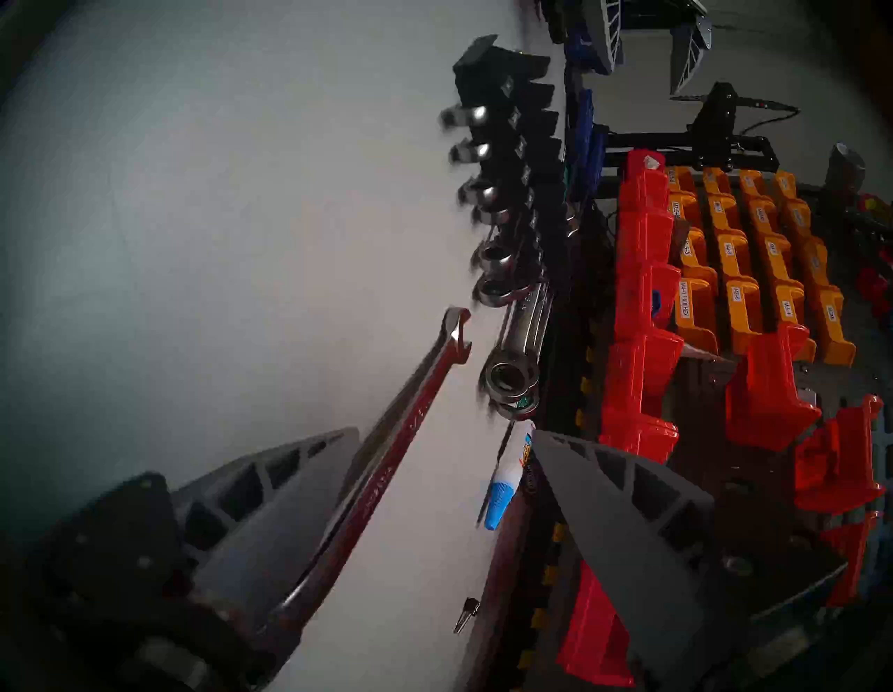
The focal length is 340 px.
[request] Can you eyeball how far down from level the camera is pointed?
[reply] 26°.
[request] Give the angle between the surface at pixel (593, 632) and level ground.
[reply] 87°.
